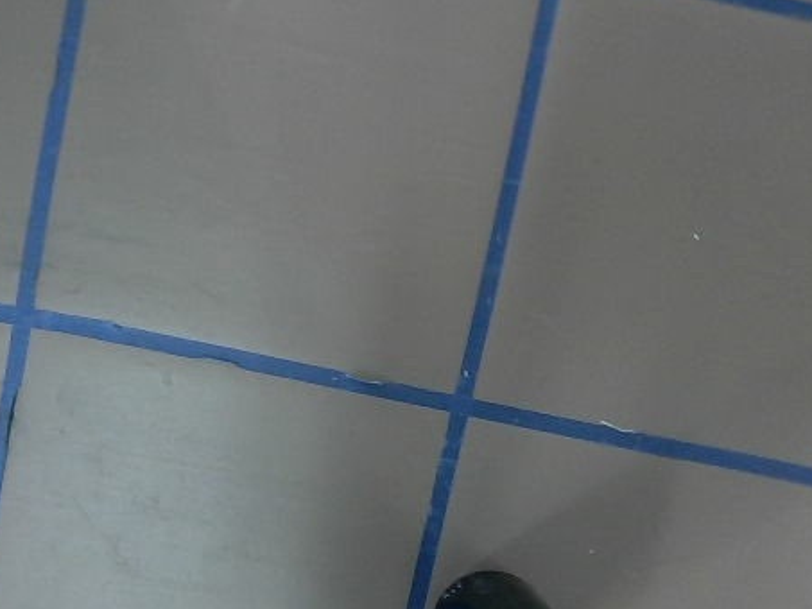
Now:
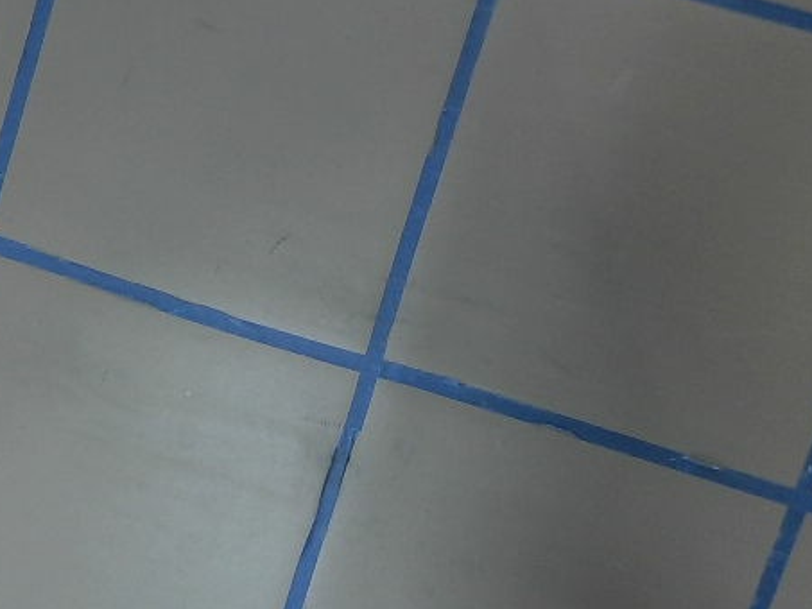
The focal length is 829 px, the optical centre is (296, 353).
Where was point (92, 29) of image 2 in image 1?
out of view
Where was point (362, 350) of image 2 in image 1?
[12, 301]
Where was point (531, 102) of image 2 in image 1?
[150, 27]
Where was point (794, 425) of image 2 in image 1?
[446, 331]
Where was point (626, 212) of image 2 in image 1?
[259, 132]
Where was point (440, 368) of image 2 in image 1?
[93, 311]
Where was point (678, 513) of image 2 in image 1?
[346, 432]
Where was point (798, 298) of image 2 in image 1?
[435, 204]
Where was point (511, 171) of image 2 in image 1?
[139, 99]
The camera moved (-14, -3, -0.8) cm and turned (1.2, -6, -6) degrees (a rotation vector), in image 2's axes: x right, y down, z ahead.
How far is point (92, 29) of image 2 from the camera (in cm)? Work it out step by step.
Same point in image 1: out of view, so can't triangulate
Estimated depth ≈ 47.3 cm
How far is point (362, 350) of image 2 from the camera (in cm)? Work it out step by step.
Same point in image 1: (12, 301)
Lens distortion: small
With the camera's turn undone = (12, 301) rotated by (-1.2, 6, 6) degrees = (112, 296)
Shift in x = 112 − 362 = -250 px
Pixels from centre = 112 − 296 = -184 px
Depth = (focal length × move right − pixels from centre × move ahead) / shift = (829 × (-14) − (-184) × (-0.8)) / (-250) = (-11606 − 147.2) / (-250) = -11753.2 / (-250) = 47.0 cm
